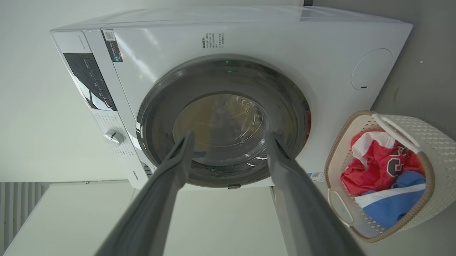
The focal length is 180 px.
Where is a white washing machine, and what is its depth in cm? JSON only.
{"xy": [228, 72], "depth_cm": 37.6}
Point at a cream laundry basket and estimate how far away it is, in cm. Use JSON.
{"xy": [421, 144], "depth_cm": 29.0}
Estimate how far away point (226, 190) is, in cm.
146.5
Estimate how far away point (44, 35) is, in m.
0.799
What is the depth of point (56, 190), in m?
1.435
